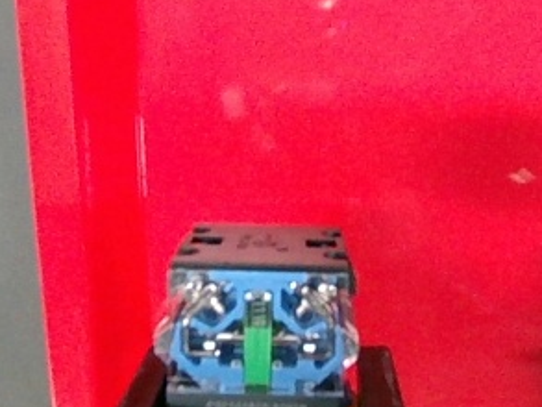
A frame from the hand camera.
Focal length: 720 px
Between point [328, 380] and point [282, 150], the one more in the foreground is point [328, 380].
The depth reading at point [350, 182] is 222 mm.
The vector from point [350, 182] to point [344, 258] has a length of 76 mm.
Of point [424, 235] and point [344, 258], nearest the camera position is point [344, 258].
